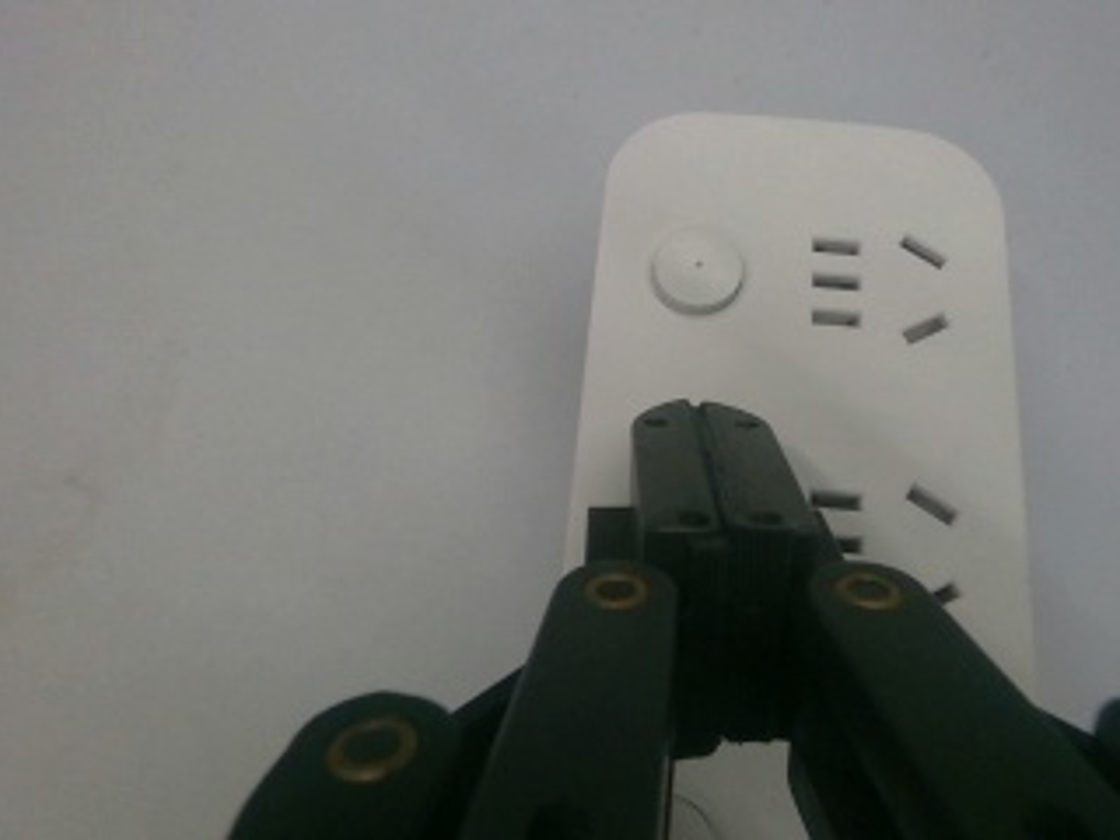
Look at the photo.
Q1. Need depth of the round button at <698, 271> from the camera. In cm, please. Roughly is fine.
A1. 12 cm

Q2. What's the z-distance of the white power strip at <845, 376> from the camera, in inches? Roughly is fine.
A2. 4 in

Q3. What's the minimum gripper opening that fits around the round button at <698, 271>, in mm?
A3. 14 mm

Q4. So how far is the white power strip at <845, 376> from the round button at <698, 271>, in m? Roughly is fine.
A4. 0.03 m

